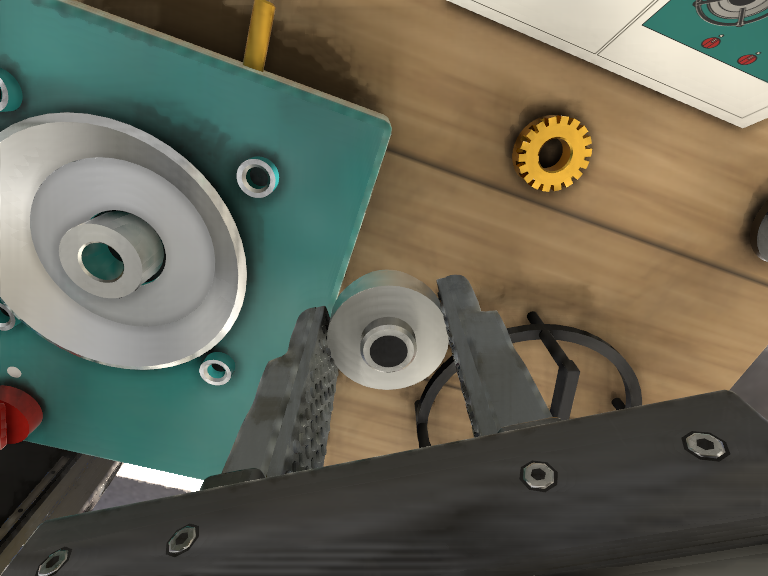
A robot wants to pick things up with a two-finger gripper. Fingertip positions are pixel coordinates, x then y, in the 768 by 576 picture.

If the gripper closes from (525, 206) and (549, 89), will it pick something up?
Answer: Yes

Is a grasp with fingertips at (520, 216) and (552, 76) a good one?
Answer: Yes

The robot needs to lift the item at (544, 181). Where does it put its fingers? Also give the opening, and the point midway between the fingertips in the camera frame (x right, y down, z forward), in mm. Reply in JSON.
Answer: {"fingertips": [[524, 201], [573, 98]], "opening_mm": 66, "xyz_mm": [103, -85, 266]}

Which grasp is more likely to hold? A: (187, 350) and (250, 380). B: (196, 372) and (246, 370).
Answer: B

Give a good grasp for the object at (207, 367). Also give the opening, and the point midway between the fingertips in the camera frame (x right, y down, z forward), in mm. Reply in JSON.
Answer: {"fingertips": [[177, 382], [266, 353]], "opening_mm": 60, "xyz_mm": [-97, 48, 251]}

